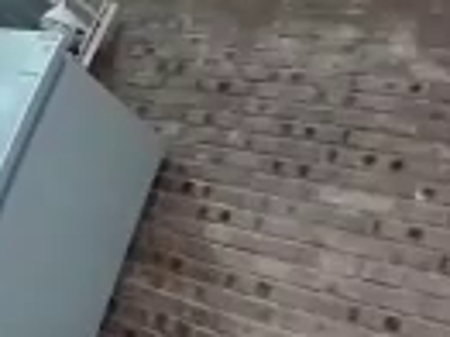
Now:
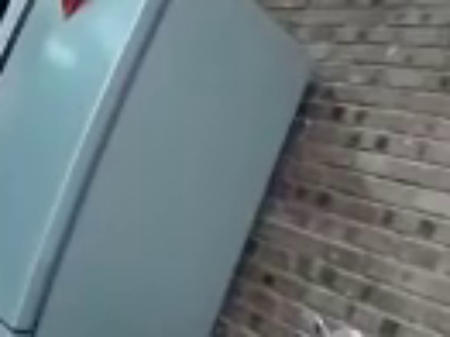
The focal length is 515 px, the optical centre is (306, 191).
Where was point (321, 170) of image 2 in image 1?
[173, 237]
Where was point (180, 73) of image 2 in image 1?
[54, 165]
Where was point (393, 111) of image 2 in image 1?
[234, 188]
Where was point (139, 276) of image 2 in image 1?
out of view
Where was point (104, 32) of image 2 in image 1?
out of view
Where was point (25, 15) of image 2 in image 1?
out of view
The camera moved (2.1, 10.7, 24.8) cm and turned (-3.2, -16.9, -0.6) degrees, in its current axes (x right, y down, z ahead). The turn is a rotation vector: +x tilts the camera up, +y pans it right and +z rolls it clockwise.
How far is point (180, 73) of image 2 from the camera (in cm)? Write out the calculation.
Match in image 1: (54, 165)
Lens distortion: too large to triangulate
Estimated depth ≈ 102.7 cm
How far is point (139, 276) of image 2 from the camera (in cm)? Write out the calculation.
Match in image 1: out of view, so can't triangulate
Estimated depth ≈ 106.0 cm
